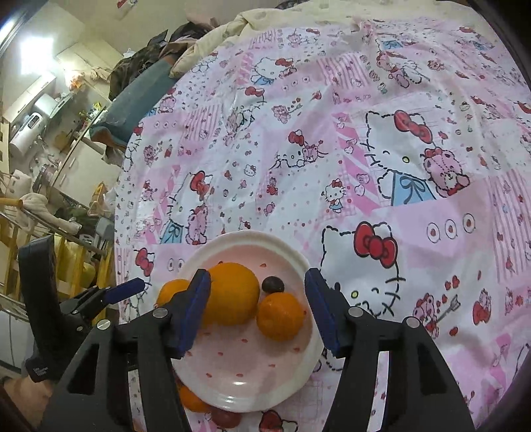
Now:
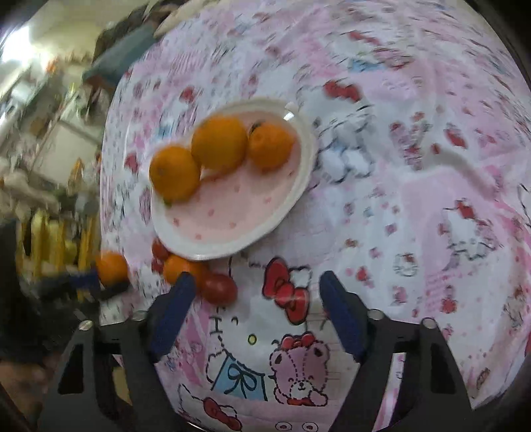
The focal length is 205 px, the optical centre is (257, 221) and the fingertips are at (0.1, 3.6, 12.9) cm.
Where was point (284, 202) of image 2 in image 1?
[288, 382]
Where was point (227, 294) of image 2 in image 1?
[231, 421]
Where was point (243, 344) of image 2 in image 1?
out of view
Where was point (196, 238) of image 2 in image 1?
[206, 375]
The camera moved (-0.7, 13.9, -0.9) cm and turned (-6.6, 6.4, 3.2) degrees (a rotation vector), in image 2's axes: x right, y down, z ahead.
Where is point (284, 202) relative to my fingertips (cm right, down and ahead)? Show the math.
Match in image 1: (288, 382)
Lens distortion: too large to triangulate
Depth ~ 16.0 cm
Right of the camera = (x - centre x) * depth / focal length = (284 - 257) * 16.0 / 205 = 2.1 cm
Down from the camera = (y - centre y) * depth / focal length = (202 - 221) * 16.0 / 205 = -1.5 cm
Offset = (right, down, depth) - fingertips = (2.1, -1.5, 16.0) - (0.1, 3.6, 12.9) = (2.0, -5.1, 3.1) cm
Between the fingers? no
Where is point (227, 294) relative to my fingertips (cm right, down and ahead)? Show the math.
Match in image 1: (231, 421)
Lens distortion: too large to triangulate
Depth ~ 16.1 cm
Right of the camera ~ -2.5 cm
Down from the camera ~ 6.0 cm
Offset = (right, down, depth) - fingertips = (-2.5, 6.0, 16.1) - (0.1, 3.6, 12.9) = (-2.6, 2.4, 3.2) cm
Between the fingers? no
